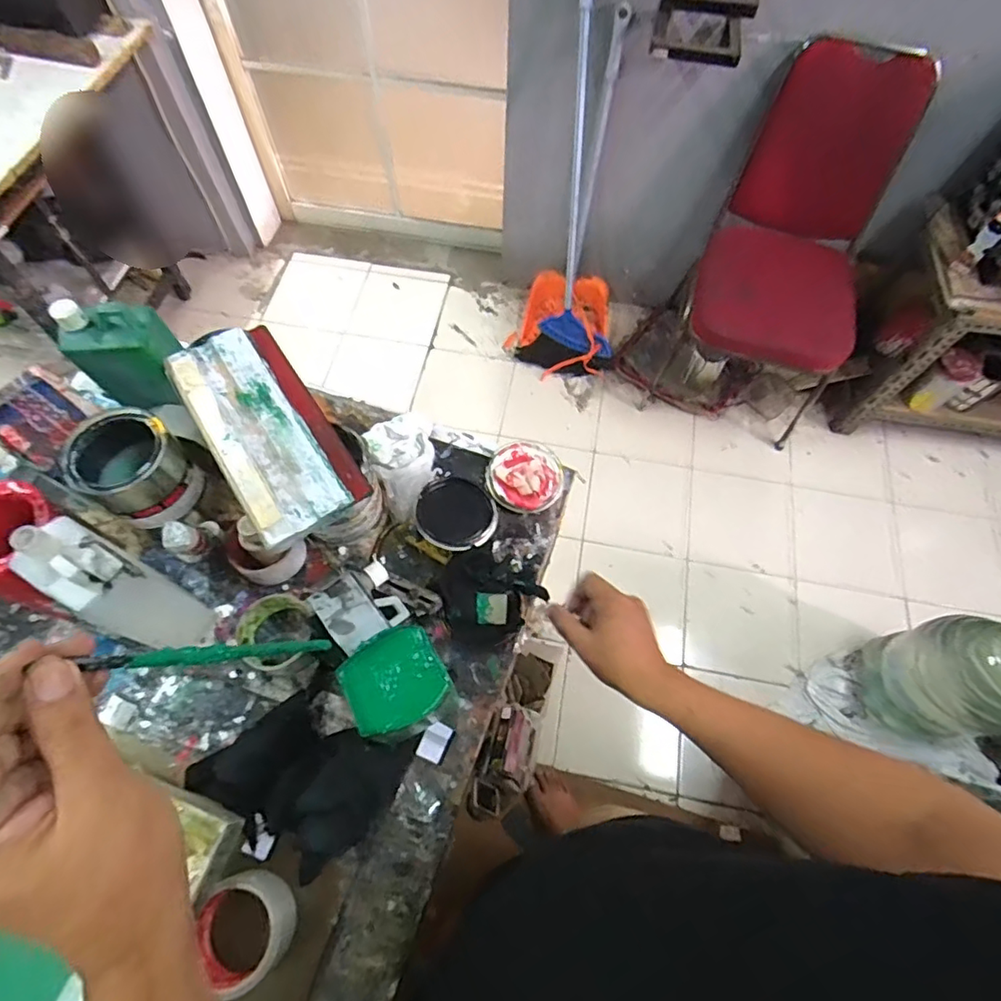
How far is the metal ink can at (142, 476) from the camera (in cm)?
64.8
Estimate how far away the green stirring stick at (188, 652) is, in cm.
34.2
